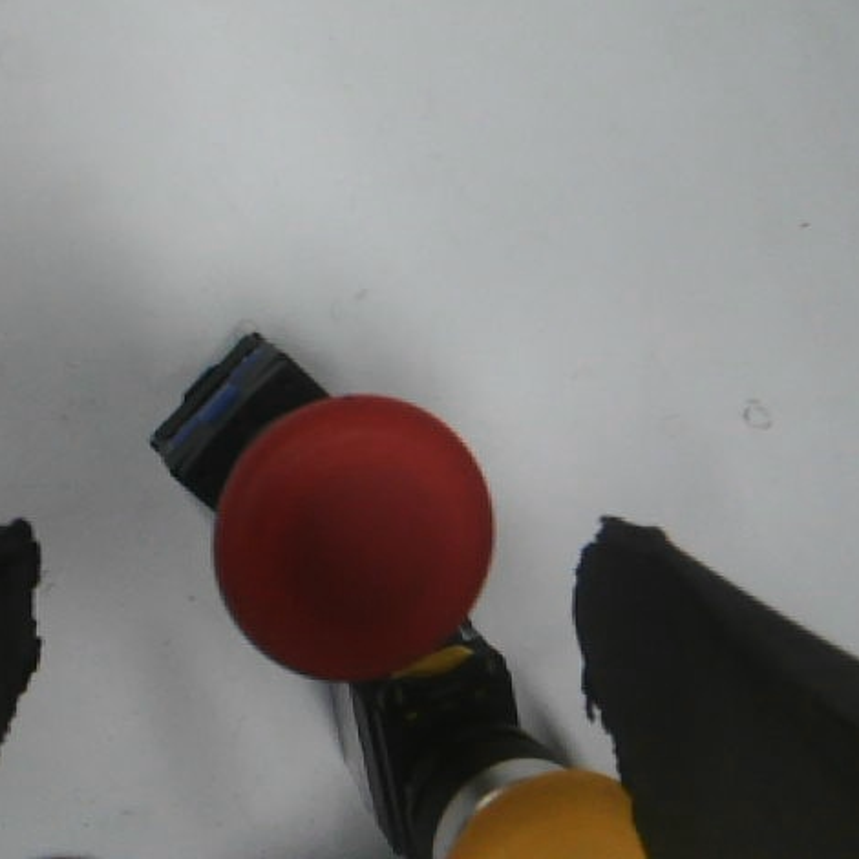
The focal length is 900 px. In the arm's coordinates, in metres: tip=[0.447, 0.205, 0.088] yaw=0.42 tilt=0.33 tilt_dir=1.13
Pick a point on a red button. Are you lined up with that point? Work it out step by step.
Red button: pixel (353, 534)
Spot straight below the gripper: (305, 628)
Error right in the image ≈ 0.007 m
Error up in the image ≈ 0.012 m
Image right, in the arm's axes = (cos(yaw), sin(yaw)) = (cos(0.42), sin(0.42)) = (0.913, 0.408)
Image up, in the arm's axes = (-sin(yaw), cos(yaw)) = (-0.408, 0.913)
Move = error right · image right + error up · image up = 0.007 · (0.913, 0.408) + 0.012 · (-0.408, 0.913) = (0.001, 0.014) m
New position = tip + move = (0.447, 0.205) + (0.001, 0.014) = (0.448, 0.219) m
Distance to move = √(0.001² + 0.014²) = 0.014 m
Lined up (within 0.02 m)? 0.014 < 0.02, so yes
